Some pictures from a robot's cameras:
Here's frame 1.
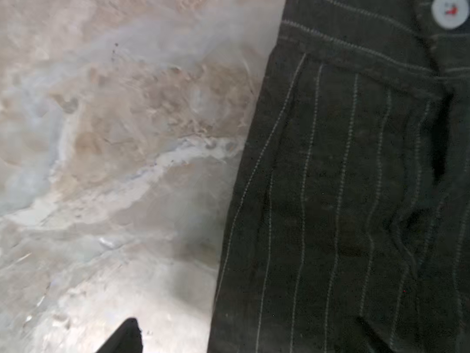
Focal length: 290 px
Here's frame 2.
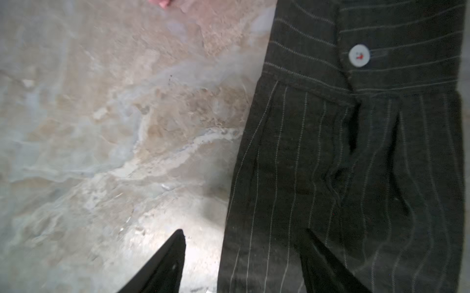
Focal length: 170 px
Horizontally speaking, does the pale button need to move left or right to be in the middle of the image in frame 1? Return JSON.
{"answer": "left"}

